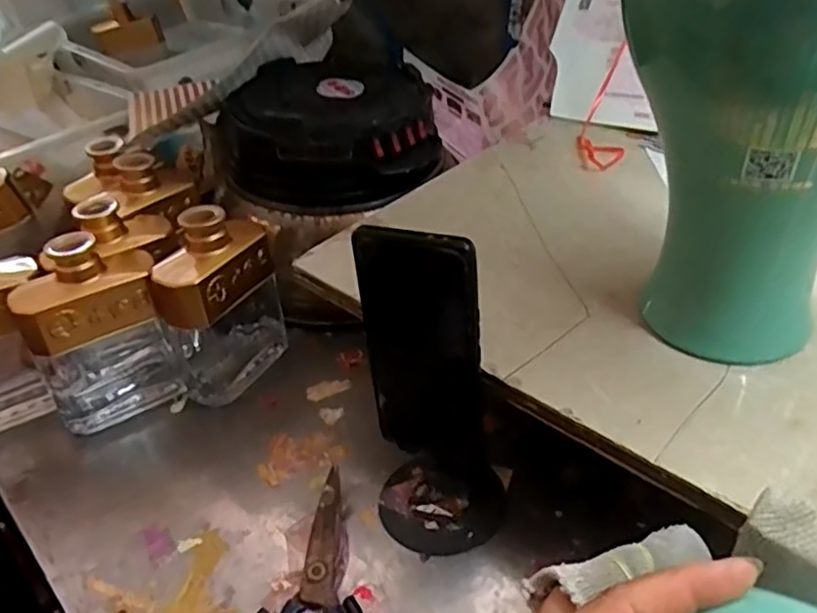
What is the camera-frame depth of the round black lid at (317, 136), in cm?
68.1
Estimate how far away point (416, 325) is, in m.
0.40
